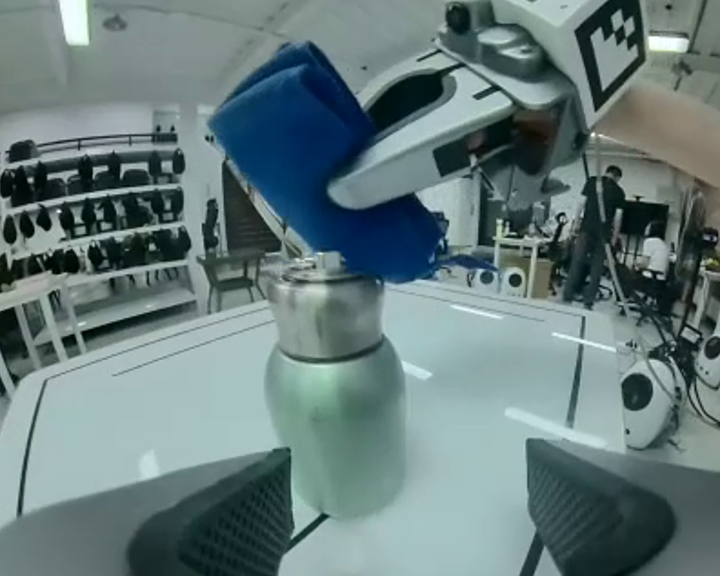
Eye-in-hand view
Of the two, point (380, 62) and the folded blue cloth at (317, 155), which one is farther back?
That would be point (380, 62).
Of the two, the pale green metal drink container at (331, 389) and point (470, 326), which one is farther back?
That would be point (470, 326).
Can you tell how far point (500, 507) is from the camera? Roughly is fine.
It's roughly 118 mm from the lens.
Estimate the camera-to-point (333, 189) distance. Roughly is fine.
Around 139 mm.
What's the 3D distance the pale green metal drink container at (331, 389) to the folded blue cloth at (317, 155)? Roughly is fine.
Around 114 mm.
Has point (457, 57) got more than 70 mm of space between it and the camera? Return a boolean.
true
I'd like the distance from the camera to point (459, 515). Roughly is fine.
Depth: 121 mm.
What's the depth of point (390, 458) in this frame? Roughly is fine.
Point (390, 458) sits about 133 mm away.
